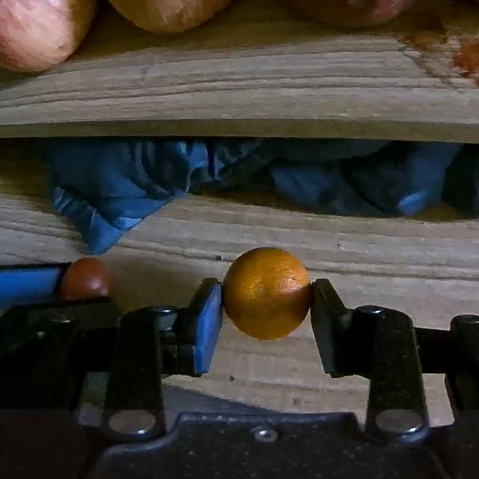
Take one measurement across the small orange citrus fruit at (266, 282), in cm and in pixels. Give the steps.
Real size: about 3.0 cm
Opposite edges: (266, 247), (266, 339)
Size in pixels = 339 - 247 = 92 px
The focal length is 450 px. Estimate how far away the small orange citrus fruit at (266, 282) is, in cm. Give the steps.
Depth = focal length * real size / size in pixels = 450 * 3.0 / 92 = 14.7 cm
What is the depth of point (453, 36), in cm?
15.3
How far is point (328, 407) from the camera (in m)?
0.161
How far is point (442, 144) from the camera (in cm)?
16.8
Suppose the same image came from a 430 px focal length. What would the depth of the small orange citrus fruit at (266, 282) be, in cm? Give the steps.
Depth = focal length * real size / size in pixels = 430 * 3.0 / 92 = 14.0 cm
